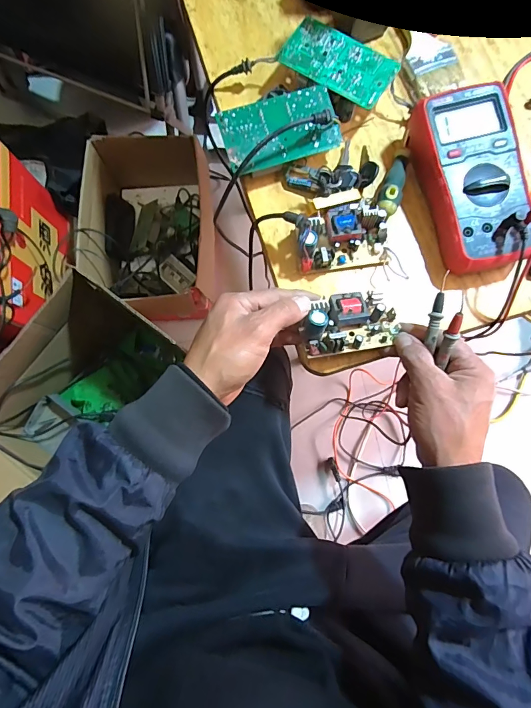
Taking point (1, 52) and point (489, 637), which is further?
point (1, 52)

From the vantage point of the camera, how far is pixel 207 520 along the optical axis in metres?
0.399

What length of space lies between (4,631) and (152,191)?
3.235 ft

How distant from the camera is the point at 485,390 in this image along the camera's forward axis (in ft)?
1.033

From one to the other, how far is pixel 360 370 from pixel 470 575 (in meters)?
0.649

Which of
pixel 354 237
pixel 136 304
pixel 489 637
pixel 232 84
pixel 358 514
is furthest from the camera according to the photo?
pixel 358 514

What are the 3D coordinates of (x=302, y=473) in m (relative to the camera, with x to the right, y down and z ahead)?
(0.086, 0.280, 0.884)

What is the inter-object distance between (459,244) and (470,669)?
34.8 centimetres

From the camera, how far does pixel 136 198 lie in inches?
39.06

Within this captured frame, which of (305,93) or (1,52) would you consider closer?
(305,93)

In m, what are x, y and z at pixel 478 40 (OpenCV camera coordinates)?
(0.259, -0.380, 0.458)

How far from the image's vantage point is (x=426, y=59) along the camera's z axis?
440 millimetres

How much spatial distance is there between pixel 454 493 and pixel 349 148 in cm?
37.3

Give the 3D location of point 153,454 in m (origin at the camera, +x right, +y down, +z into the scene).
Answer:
(-0.084, 0.075, 0.284)

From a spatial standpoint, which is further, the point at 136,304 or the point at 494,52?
the point at 136,304

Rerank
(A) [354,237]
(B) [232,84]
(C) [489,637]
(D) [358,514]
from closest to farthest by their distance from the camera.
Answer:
(C) [489,637] < (A) [354,237] < (B) [232,84] < (D) [358,514]

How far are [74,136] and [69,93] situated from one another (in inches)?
9.82

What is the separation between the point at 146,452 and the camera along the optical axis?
281mm

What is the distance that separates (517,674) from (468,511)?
0.105 m

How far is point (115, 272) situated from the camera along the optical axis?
926mm

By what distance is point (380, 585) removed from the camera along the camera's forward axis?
0.448 metres

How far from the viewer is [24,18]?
901 mm

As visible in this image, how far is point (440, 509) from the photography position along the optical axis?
30.7 centimetres
